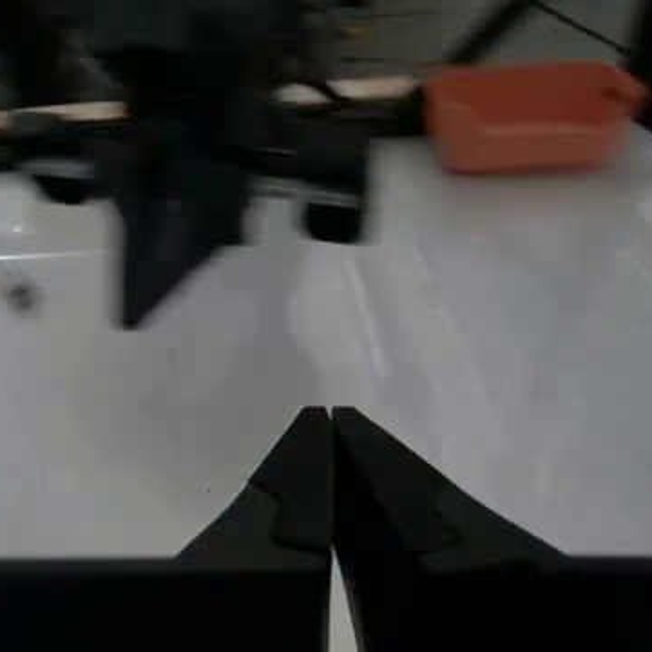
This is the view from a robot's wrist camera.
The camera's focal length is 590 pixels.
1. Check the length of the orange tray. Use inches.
6.5 in
